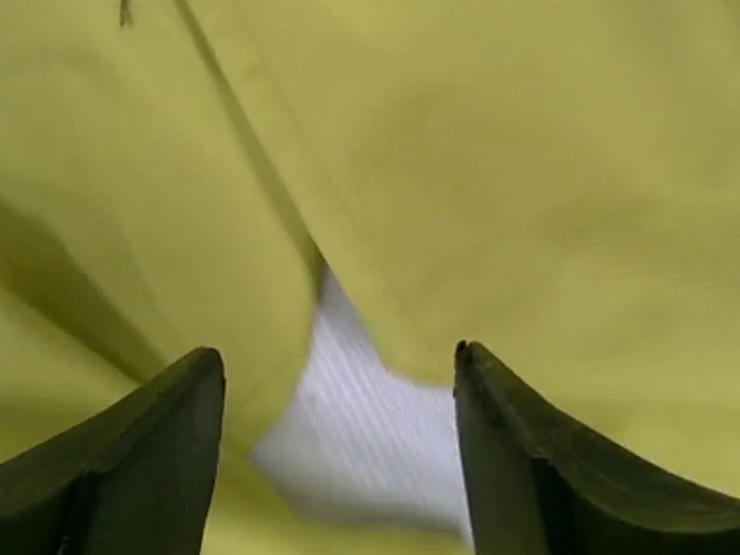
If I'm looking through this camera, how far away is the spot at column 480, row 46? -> 28.6 cm
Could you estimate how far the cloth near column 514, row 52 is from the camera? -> 28.7 cm
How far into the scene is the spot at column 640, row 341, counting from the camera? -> 29.1 cm
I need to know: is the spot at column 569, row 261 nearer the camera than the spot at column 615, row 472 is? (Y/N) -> N
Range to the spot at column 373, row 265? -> 28.6 cm
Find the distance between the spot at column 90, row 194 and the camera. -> 28.6 cm
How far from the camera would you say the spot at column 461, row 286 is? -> 29.1 cm
